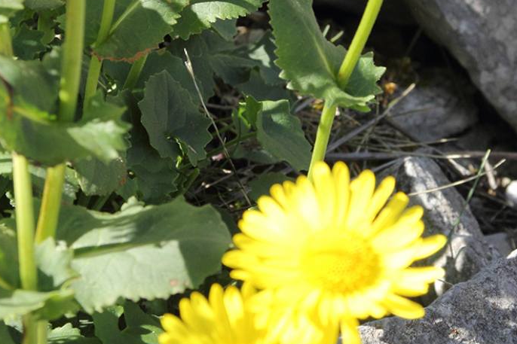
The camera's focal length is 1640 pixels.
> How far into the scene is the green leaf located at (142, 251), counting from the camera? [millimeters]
353 millimeters
